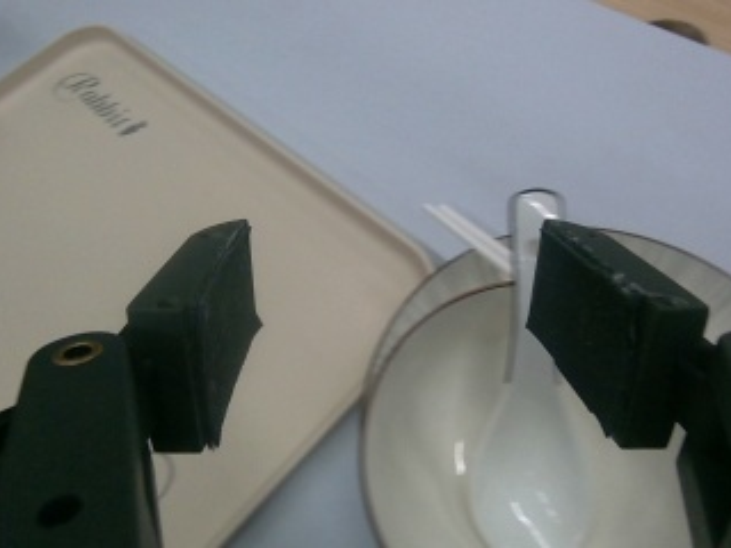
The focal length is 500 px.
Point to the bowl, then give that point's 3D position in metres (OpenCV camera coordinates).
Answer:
[432,457], at (0.026, 0.071, 0.191)

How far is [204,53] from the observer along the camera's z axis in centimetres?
37.8

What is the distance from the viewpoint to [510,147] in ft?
0.96

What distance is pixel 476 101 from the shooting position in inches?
12.34

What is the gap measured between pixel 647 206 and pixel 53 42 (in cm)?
45.2

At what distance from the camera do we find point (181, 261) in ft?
0.29

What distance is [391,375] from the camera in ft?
0.57

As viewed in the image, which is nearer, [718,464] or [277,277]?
[718,464]

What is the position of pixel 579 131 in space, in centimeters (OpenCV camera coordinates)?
(12.6, -8.5, 29.2)

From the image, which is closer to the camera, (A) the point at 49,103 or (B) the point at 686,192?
(B) the point at 686,192

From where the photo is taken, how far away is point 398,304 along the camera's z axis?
0.25 metres

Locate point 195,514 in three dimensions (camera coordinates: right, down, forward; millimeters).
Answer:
(-76, 108, 221)

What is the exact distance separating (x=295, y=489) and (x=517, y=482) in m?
0.10

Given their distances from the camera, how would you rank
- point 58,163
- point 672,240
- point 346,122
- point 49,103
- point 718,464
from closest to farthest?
1. point 718,464
2. point 672,240
3. point 346,122
4. point 58,163
5. point 49,103

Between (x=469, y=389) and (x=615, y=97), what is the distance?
21.8 cm

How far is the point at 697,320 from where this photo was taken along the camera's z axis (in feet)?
0.25

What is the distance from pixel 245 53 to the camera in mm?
369

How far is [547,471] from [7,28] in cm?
55.9
